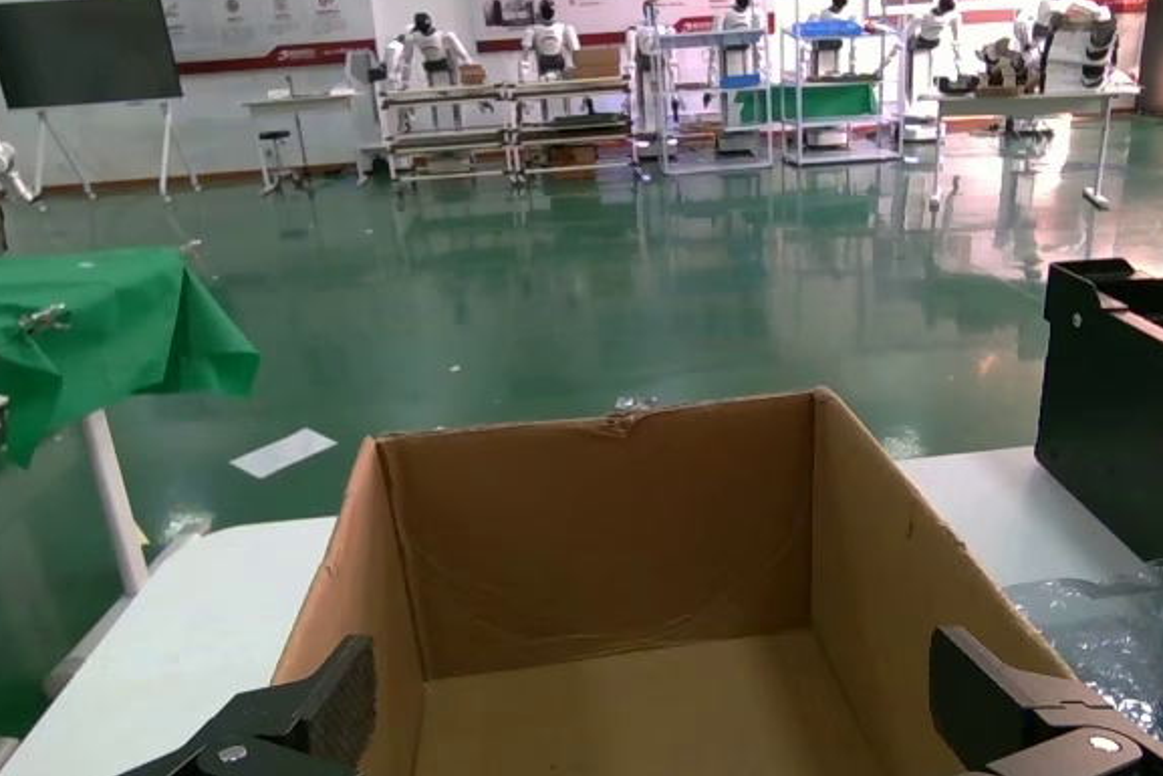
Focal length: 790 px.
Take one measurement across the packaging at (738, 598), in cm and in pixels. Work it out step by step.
Actual size: about 24.7 cm
Endpoints: (304, 603), (1001, 595)
Size in the image = sqrt((1001 - 304)^2 + (603 - 595)^2) = 697 px
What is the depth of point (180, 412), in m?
2.807
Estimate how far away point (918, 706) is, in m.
0.342
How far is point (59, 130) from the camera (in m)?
6.429
